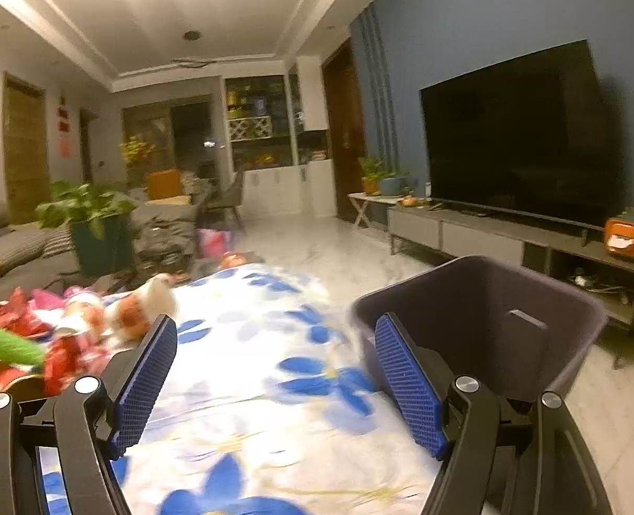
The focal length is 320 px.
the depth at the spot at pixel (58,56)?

around 221.5 centimetres

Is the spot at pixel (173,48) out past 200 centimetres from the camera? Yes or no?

yes

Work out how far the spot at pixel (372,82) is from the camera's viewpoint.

around 306.2 centimetres

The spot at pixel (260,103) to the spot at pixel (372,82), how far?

around 242.4 centimetres

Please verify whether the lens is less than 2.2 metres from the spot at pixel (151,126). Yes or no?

no

